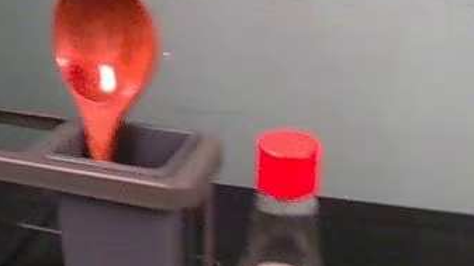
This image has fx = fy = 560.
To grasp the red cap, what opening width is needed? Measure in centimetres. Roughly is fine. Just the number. 3
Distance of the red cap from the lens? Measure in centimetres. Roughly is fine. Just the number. 24
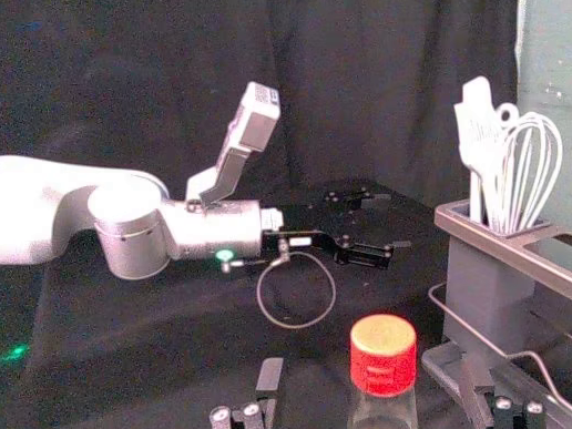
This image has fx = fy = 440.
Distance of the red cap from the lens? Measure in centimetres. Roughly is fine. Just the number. 19
